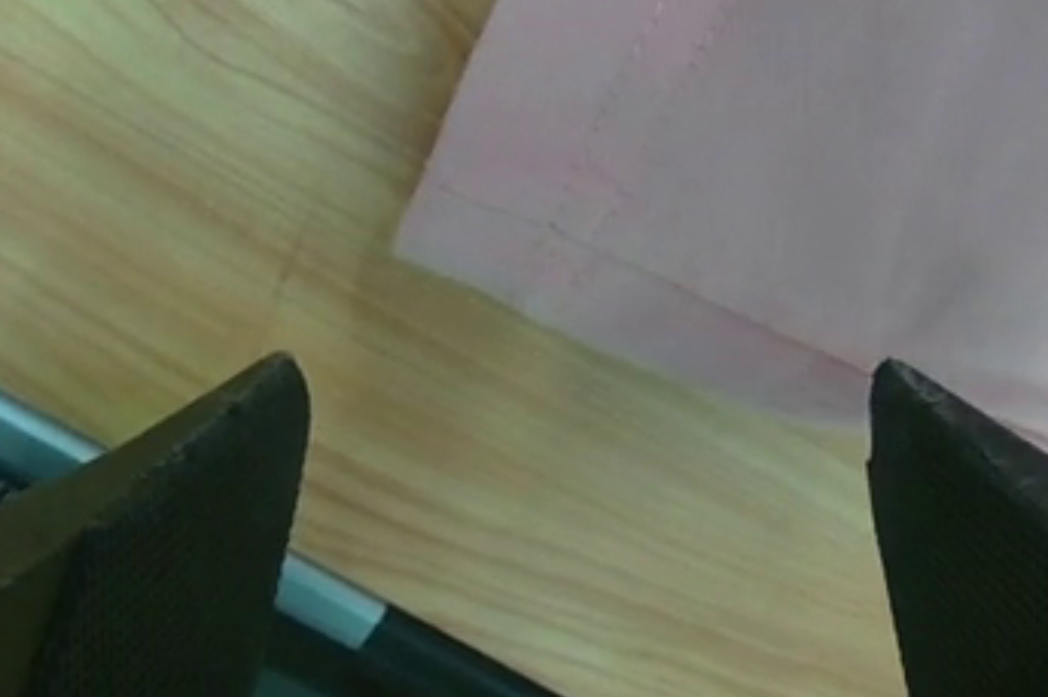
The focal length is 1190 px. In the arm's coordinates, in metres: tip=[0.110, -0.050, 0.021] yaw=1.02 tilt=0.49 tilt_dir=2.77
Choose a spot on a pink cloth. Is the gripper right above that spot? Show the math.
Pink cloth: pixel (1019, 4)
Where the gripper would land: (594, 345)
Offset right in the picture ≈ 0.050 m
Offset up in the picture ≈ 0.048 m
Picture right, in the arm's axes = (cos(yaw), sin(yaw)) = (cos(1.02), sin(1.02)) = (0.523, 0.852)
Picture up, in the arm's axes = (-sin(yaw), cos(yaw)) = (-0.852, 0.523)
Move = offset right × picture right + offset up × picture up = 0.050 × (0.523, 0.852) + 0.048 × (-0.852, 0.523) = (-0.015, 0.068) m
Goal = tip + move = (0.110, -0.050) + (-0.015, 0.068) = (0.095, 0.018) m
Length of the move = √((-0.015)² + 0.068²) = 0.070 m
Lined up (within 0.02 m)? 0.070 ≥ 0.02, so no
